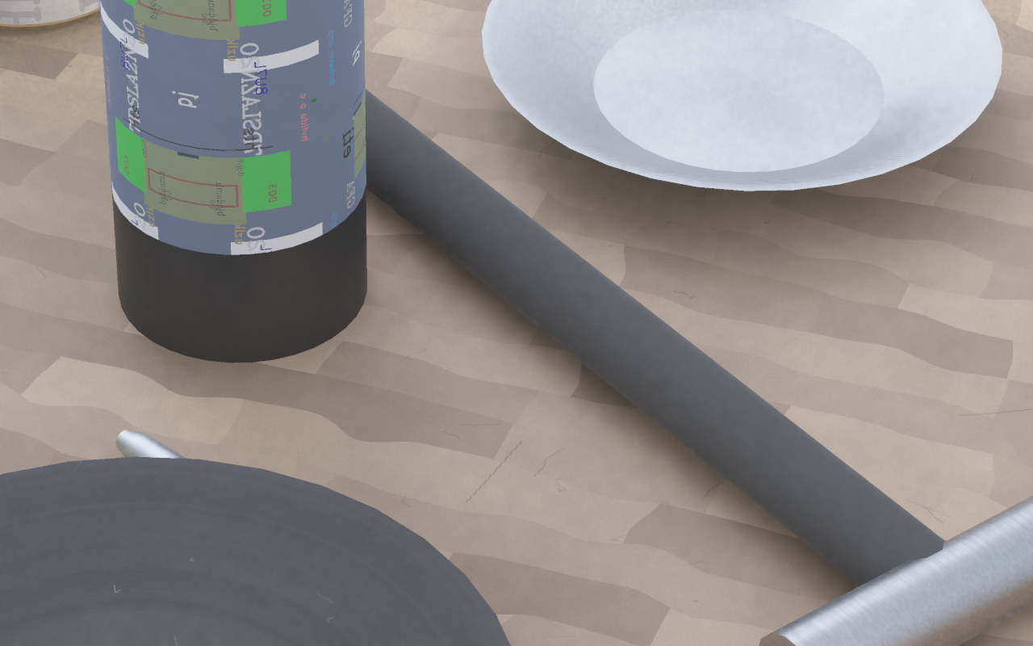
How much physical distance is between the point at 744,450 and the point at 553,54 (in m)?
0.222

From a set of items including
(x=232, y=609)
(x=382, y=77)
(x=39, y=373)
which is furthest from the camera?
(x=382, y=77)

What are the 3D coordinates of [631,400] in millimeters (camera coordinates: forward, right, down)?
(1069, 33, 23)

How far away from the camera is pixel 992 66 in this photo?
1.186 metres

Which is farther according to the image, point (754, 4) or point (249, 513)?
point (754, 4)

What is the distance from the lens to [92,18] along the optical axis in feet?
4.075

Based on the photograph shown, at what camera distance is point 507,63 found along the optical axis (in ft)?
3.897

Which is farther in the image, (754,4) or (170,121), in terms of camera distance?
(754,4)

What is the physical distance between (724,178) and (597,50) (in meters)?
0.088

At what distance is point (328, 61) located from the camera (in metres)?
1.044

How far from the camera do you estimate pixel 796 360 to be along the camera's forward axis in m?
1.099

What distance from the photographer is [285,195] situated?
3.482 ft

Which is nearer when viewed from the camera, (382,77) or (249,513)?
(249,513)

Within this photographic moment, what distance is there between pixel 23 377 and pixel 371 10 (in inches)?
8.83

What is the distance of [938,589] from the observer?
98.1 cm

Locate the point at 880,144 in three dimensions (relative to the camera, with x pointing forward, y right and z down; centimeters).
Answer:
(117.5, 11.6, -5.7)

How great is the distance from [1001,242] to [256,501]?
0.270 metres

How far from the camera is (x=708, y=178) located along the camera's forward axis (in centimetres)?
115.1

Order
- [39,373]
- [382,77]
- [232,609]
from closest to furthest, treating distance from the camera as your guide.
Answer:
[232,609], [39,373], [382,77]

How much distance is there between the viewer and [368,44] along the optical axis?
4.042ft

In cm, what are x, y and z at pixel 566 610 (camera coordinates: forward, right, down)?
(100.9, 1.4, 7.9)

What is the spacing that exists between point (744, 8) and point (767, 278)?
0.147 m

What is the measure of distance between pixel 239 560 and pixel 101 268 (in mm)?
157
